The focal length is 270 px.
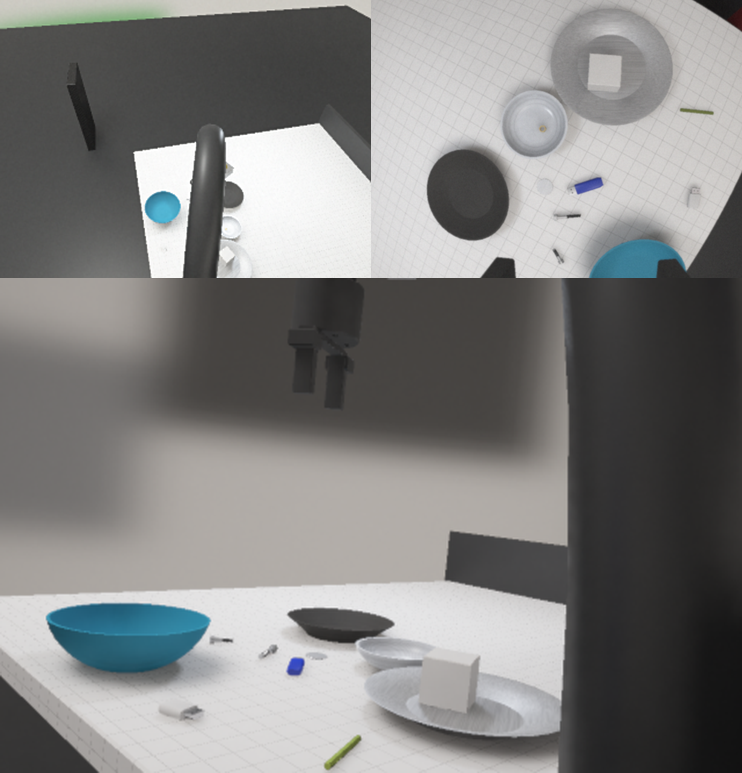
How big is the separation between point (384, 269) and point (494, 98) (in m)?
0.425

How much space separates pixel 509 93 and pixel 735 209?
134.8 centimetres

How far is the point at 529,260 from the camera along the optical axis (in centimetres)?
41.6

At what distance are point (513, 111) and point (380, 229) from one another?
0.366m

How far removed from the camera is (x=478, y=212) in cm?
42.1

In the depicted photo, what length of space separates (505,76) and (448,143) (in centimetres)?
14.6

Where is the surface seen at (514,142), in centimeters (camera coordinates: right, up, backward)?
(-6.2, -0.5, -40.7)

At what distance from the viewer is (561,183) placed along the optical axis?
0.411 metres

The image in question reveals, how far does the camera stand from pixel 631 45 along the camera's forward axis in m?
0.396

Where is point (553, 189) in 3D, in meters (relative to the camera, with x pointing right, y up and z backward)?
(-0.006, -0.077, -0.412)

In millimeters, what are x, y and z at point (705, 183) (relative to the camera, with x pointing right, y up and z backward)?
(236, -72, -385)

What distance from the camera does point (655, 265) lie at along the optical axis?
388 millimetres

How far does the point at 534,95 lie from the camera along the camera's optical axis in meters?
0.400

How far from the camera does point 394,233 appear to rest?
446 millimetres

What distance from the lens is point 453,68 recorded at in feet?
1.417

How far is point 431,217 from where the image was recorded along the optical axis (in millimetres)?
435
